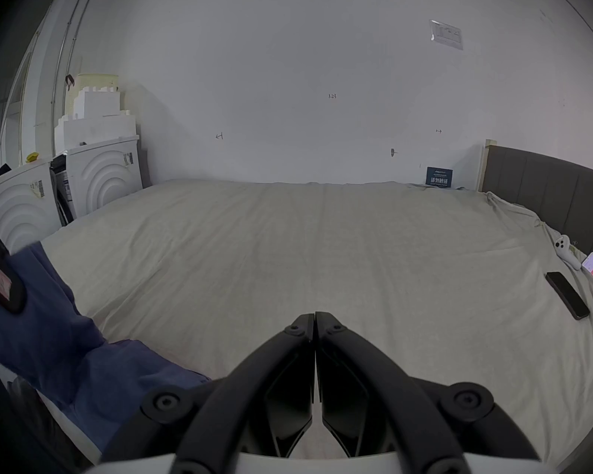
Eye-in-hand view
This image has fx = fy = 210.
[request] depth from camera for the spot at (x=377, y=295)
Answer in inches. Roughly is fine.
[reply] That's 12 inches.
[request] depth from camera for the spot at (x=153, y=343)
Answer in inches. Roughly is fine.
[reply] That's 9 inches.
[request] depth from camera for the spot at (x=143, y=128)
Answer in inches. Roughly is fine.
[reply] That's 44 inches.
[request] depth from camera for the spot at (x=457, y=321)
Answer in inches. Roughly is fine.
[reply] That's 10 inches.
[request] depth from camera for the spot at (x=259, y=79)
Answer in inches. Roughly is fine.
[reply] That's 36 inches.
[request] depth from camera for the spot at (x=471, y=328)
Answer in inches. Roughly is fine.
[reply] That's 9 inches.
